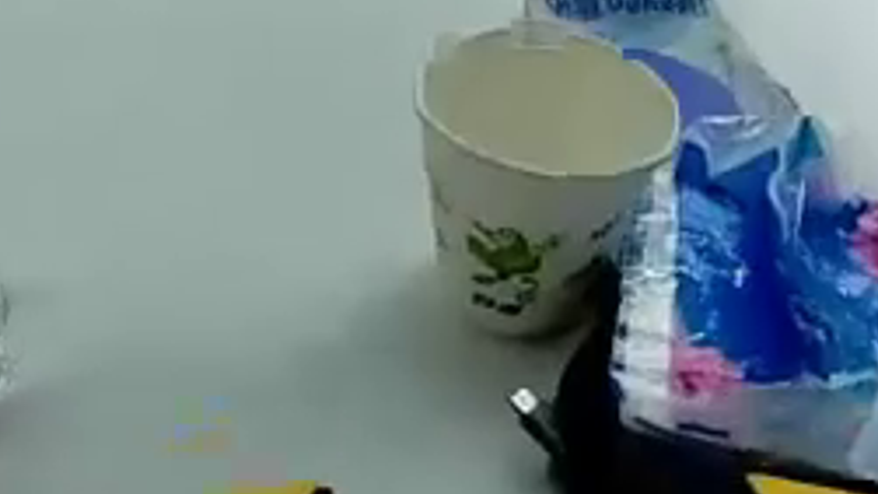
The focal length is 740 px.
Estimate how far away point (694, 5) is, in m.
0.385
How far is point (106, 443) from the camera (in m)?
0.186
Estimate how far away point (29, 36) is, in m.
0.318
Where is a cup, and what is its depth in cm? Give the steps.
Position in the image: (547, 127)
Edge pixels: (451, 282), (589, 39)
Size in the image = sqrt((589 - 451)^2 + (282 - 39)^2) = 279 px
Actual size: about 8.6 cm
Depth = focal length * actual size / size in the image = 740 * 8.6 / 279 = 22.8 cm
